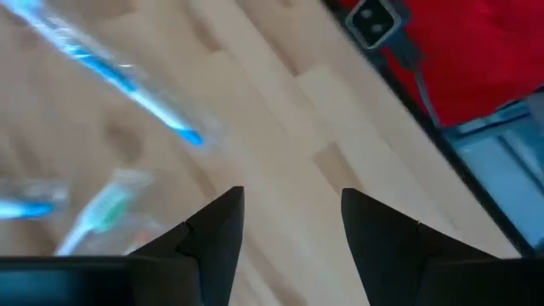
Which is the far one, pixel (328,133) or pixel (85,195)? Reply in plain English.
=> I'd go with pixel (328,133).
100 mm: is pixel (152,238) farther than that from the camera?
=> yes
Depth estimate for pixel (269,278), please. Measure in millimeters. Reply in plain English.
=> The depth is 201 mm.
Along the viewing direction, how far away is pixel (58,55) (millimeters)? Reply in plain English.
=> Around 204 mm.
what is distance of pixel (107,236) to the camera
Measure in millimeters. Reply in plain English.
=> Estimated at 177 mm.
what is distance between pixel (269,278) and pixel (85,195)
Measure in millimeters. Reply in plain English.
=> It's about 139 mm.
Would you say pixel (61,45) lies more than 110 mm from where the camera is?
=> yes
